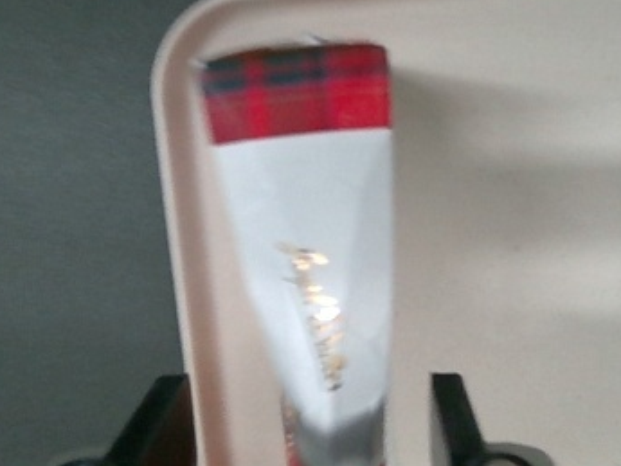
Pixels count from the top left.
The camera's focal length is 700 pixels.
Judging by eye, the spot at pixel (519, 18) is 22.9 centimetres from the camera.
The spot at pixel (531, 306) appears at a camera distance of 24.4 centimetres.
The depth of the spot at pixel (364, 144) is 15.1 centimetres.
Of the pair the spot at pixel (321, 135) and the spot at pixel (180, 274), the one farther out is the spot at pixel (180, 274).
The spot at pixel (616, 229) lies at a distance from the spot at pixel (440, 258) of about 6.2 centimetres.
In camera coordinates, the spot at pixel (440, 258) has a depth of 24.5 centimetres.
